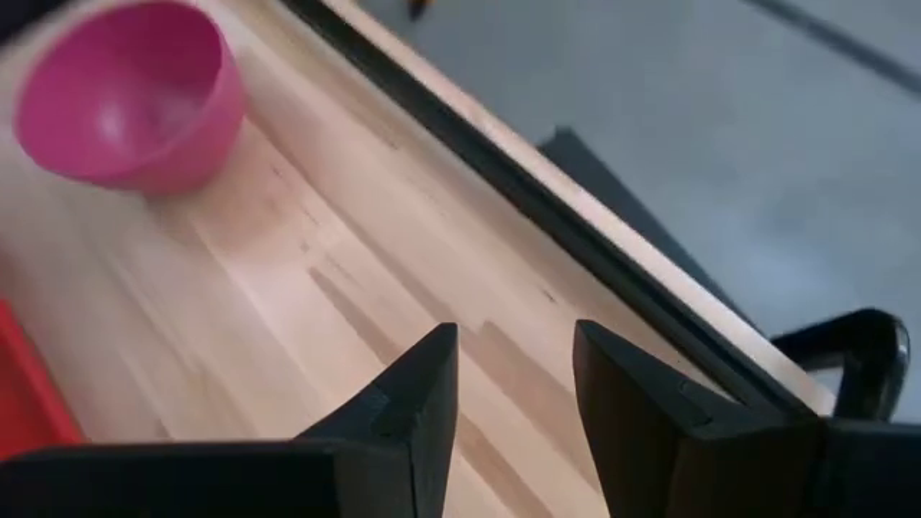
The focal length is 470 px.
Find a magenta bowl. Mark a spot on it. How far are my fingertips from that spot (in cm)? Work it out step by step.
Where the fingertips would meet: at (514, 339), depth ≈ 10.9 cm
Magenta bowl: at (130, 94), depth ≈ 37.8 cm
Ahead = object depth - fingertip depth = 37.8 - 10.9 = 26.9 cm
Right of the fingertips ≈ -28.9 cm
Down from the fingertips ≈ -15.5 cm
Total distance = √(ahead² + right² + down²) = √(26.9² + (-28.9)² + (-15.5)²) = 42.4 cm
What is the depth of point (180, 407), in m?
0.310
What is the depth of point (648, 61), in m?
1.488
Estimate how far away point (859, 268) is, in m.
1.194
